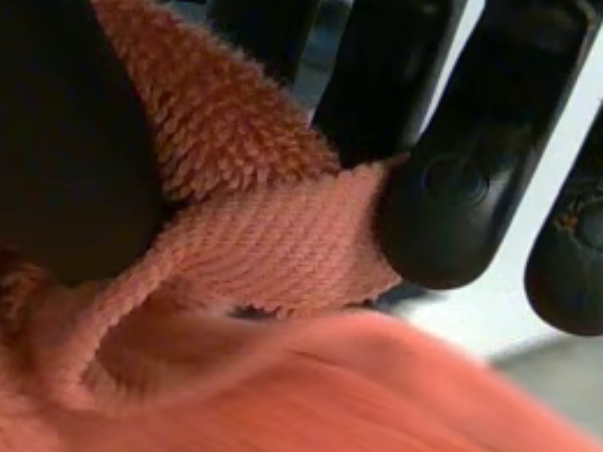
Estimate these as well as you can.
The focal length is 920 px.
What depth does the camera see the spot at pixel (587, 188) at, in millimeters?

Around 112 millimeters

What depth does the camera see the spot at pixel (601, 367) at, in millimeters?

Around 856 millimeters

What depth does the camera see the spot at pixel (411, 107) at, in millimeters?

Around 138 millimeters

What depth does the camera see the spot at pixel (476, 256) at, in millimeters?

Around 122 millimeters

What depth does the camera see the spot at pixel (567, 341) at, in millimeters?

Around 900 millimeters

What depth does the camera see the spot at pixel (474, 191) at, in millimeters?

Around 120 millimeters

